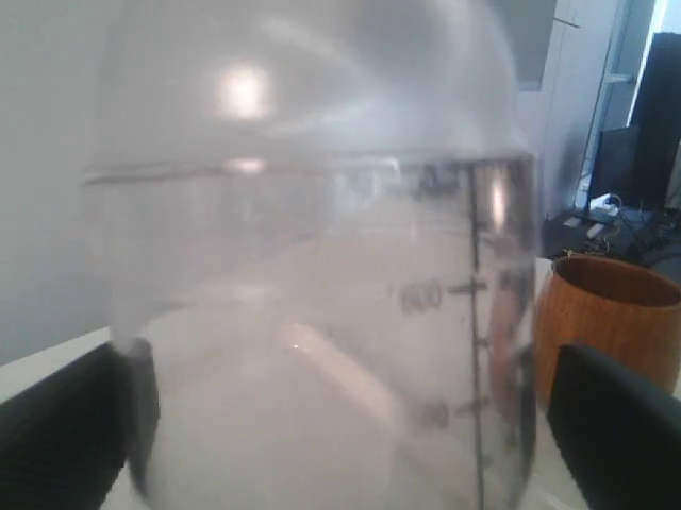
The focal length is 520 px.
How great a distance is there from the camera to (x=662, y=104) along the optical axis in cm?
259.9

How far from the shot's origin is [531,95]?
5.770 feet

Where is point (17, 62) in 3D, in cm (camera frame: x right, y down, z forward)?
(-21.6, -11.4, 35.5)

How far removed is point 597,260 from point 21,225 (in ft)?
1.27

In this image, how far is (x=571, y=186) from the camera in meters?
2.46

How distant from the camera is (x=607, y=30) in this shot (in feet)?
7.16

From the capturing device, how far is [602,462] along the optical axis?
9.9cm

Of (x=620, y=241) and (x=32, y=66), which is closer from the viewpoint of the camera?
(x=32, y=66)

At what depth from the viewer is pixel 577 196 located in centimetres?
259.5

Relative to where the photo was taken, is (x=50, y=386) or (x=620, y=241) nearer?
(x=50, y=386)

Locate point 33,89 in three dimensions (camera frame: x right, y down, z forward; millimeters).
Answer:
(-213, -99, 368)

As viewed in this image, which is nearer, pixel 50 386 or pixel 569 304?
pixel 50 386

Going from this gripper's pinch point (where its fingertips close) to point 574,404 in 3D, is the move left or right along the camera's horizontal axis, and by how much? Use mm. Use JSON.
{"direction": "right", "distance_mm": 47}

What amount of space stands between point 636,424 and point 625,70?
3076 millimetres

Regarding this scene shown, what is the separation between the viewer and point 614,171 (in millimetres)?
2619

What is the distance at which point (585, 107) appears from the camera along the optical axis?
2259 millimetres

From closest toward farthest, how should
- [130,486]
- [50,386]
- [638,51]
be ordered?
[50,386]
[130,486]
[638,51]

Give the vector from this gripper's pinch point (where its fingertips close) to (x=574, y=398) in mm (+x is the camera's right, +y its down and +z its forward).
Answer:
(47, 3, -10)

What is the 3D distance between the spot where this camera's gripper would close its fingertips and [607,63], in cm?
262.5

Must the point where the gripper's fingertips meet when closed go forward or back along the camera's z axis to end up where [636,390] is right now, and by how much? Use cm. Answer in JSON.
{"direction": "back", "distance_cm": 2.6}

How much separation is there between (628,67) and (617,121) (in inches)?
10.71

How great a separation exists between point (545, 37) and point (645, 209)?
147.4 cm

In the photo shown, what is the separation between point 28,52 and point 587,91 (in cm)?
229.4

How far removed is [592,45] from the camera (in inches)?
82.24

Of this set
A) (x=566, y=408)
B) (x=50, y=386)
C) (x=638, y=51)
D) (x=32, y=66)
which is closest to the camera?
(x=50, y=386)

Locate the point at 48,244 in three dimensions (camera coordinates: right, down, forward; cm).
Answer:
(-22.0, 1.0, 39.9)
